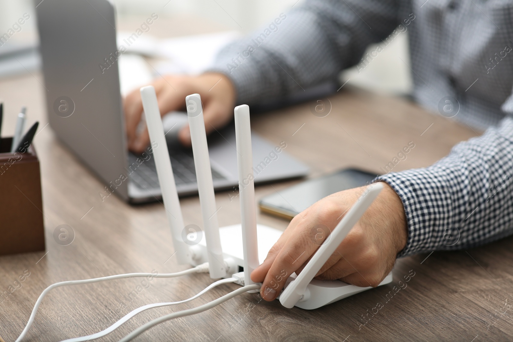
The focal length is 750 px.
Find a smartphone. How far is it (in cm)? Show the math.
Location: (313, 192)
Endpoints: (260, 211), (375, 174)
Size in the image = √((375 - 260)² + (211 - 174)²) = 121 px
Physical size ≈ 12.6 cm
Distance from the camera = focal length · physical size / size in the image = 750 · 12.6 / 121 = 78.1 cm
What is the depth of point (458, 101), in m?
1.061
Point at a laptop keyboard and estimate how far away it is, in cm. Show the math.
Location: (177, 164)
Endpoints: (129, 170), (225, 178)
Size in the image = √((225 - 129)² + (178 - 170)²) = 96 px
Physical size ≈ 10.8 cm
Distance from the camera = focal length · physical size / size in the image = 750 · 10.8 / 96 = 84.4 cm
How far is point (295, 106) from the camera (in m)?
1.069
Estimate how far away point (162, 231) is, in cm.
73.5
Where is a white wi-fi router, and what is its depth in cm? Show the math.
Location: (249, 233)
Endpoints: (140, 94), (335, 301)
Size in the image = √((335 - 140)² + (301 - 94)²) = 284 px
Physical size ≈ 23.3 cm
Distance from the camera = focal length · physical size / size in the image = 750 · 23.3 / 284 = 61.5 cm
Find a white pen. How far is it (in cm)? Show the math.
Location: (18, 129)
Endpoints: (12, 152), (24, 107)
Size in the image = √((24 - 12)² + (152 - 107)²) = 47 px
Physical size ≈ 4.4 cm
Distance from the camera = focal length · physical size / size in the image = 750 · 4.4 / 47 = 70.2 cm
